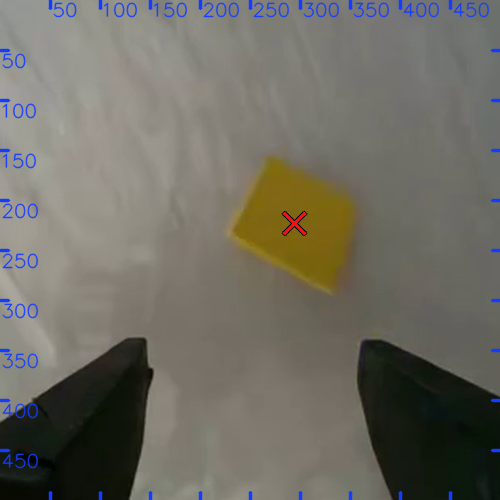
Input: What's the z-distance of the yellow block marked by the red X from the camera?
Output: 15.1 cm
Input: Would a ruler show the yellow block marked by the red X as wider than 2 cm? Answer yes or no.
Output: Yes
